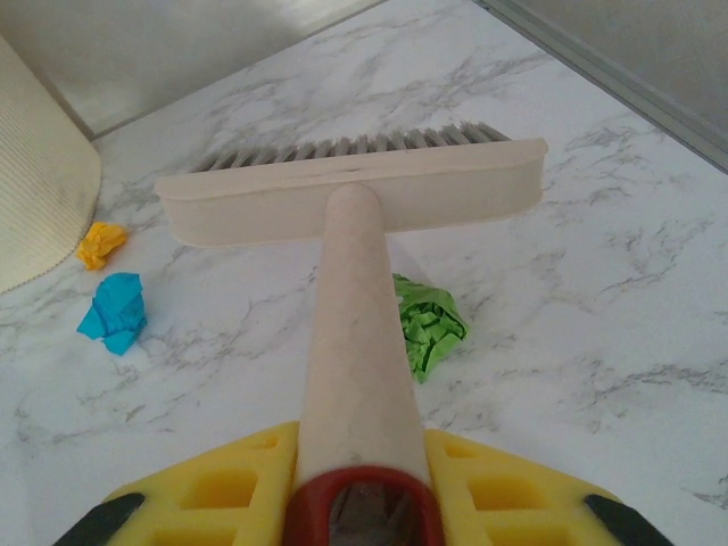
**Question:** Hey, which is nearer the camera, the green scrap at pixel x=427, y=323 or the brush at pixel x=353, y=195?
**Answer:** The brush

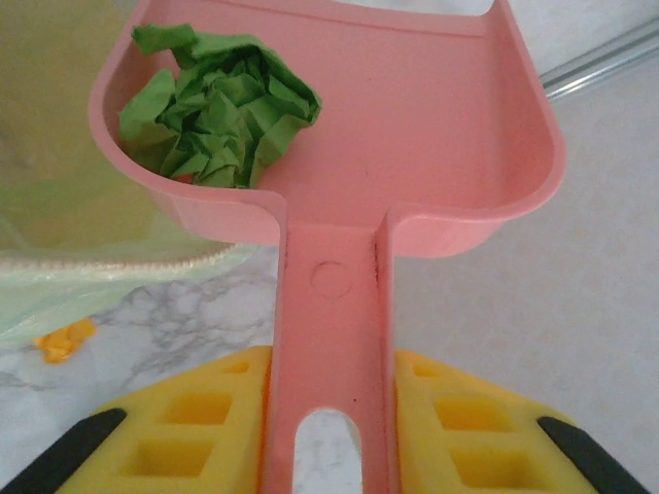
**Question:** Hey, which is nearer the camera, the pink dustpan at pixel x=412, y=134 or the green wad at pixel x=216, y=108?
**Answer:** The green wad

